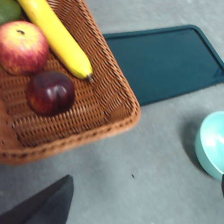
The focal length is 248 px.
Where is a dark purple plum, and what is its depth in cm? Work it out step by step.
Location: (50, 92)
Edges: (50, 71), (50, 116)
Size in pixels = 116 - 71 = 45 px
True size ≈ 6.0 cm
Depth = focal length · true size / size in pixels = 248 · 6.0 / 45 = 33.1 cm
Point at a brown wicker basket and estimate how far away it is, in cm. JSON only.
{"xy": [109, 106], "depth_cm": 39.0}
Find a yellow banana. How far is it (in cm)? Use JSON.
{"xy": [53, 30], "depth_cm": 38.3}
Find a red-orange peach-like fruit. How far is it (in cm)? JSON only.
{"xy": [21, 46], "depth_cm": 32.7}
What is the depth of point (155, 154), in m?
0.404
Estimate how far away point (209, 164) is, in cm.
38.7
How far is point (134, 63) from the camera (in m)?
0.477
